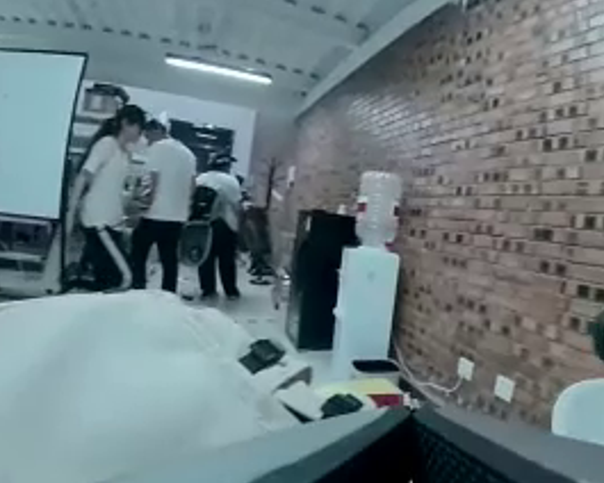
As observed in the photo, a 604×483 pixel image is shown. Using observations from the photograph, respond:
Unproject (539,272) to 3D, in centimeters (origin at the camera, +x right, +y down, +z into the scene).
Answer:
(88.6, 12.3, 108.7)

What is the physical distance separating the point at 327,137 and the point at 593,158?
2964 mm

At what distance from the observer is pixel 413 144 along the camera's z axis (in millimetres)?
2012

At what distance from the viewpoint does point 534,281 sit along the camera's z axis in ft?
3.63

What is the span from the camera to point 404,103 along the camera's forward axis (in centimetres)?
215.0

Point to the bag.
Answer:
(44, 377)

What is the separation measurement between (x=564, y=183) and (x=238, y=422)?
4.206 feet

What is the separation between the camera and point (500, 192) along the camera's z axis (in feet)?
4.29

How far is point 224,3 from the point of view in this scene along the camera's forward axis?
2.70 m

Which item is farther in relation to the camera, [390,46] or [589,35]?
[390,46]

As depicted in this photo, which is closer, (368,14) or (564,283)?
(564,283)

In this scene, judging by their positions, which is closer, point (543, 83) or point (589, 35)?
point (589, 35)

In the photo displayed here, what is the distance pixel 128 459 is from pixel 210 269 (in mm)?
3288

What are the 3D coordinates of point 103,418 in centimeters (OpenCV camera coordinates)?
(-14.9, 12.5, 23.3)

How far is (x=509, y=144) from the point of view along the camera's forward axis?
1.26 meters

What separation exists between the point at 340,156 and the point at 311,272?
129.4cm

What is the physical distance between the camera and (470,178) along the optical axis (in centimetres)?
149.8

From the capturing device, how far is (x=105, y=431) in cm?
22.5
